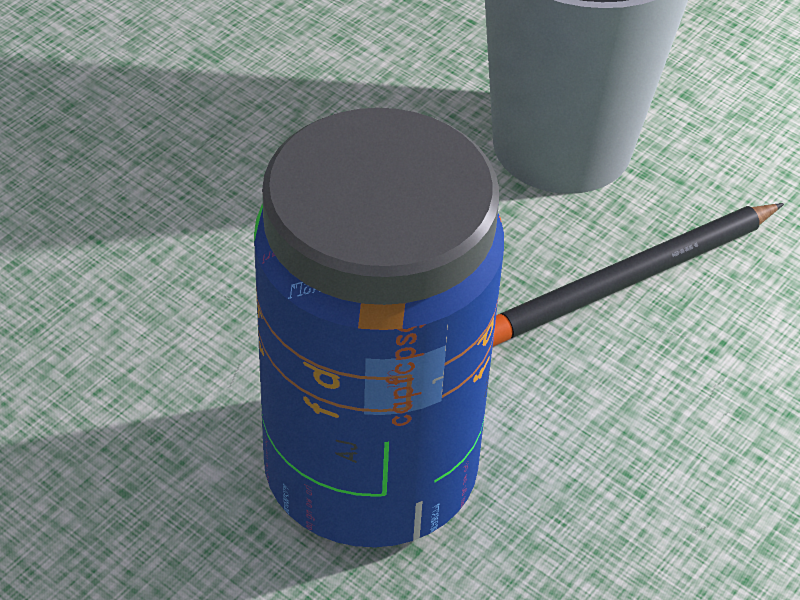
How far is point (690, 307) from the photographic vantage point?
61.4 cm

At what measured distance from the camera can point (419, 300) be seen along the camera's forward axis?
0.457 meters

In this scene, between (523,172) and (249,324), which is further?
(523,172)

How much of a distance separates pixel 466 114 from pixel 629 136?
7.3 cm

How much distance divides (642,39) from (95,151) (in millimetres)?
214

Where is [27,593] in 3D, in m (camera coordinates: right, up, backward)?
(-0.115, -0.090, -0.527)

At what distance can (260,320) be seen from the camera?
0.491 metres

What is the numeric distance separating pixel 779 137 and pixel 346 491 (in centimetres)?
26.0

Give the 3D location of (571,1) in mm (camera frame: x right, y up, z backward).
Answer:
(57, 99, -569)

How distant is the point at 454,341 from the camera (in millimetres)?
471

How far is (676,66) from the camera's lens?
70.0 cm

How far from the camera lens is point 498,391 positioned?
58.5cm

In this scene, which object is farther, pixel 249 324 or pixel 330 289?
pixel 249 324

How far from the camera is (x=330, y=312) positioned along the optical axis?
457 millimetres

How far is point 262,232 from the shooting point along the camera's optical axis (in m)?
0.475

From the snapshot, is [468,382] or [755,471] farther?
[755,471]

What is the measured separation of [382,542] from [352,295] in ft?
0.371
